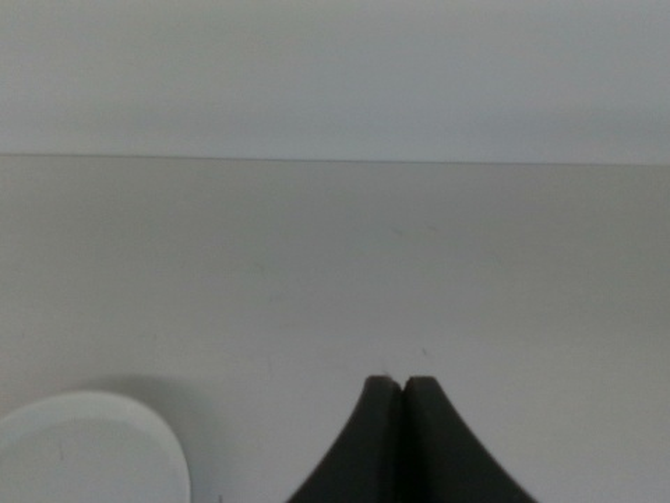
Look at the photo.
Is it the case that the point at [436, 391] is closer to the camera than the point at [662, 183]? yes
Give the depth of the point at [341, 132] relative to the camera. Roughly is fine. 24 inches
Find the depth of the point at [214, 452]. Roughly is fine. 19 inches
What's the distance to the point at [264, 118] from the camera position? Roughly is fine. 24 inches
Depth of the point at [120, 146] from the viewer? Roughly is fine. 26 inches
